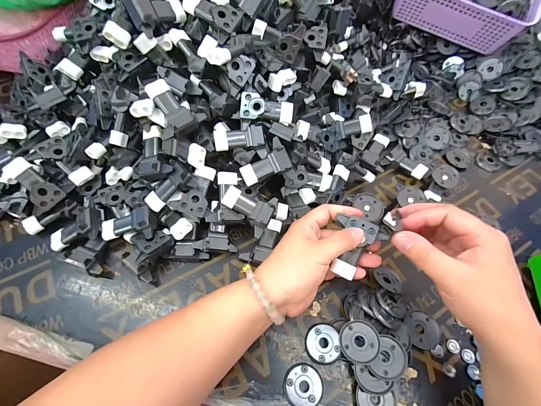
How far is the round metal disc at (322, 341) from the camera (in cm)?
30.5
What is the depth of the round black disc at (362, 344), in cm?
29.6
